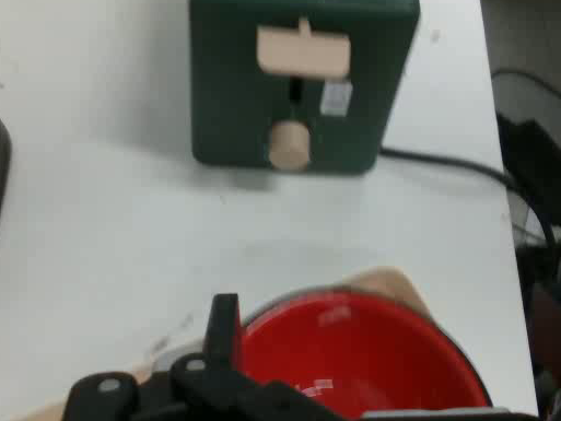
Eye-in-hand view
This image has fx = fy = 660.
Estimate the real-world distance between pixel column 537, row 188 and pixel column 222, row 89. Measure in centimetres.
That's roughly 86.5 centimetres.
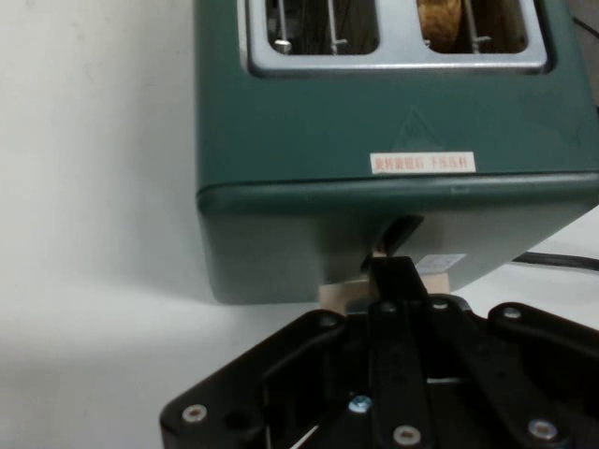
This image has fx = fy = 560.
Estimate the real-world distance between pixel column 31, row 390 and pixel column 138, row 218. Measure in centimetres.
That's roughly 9.8 centimetres.
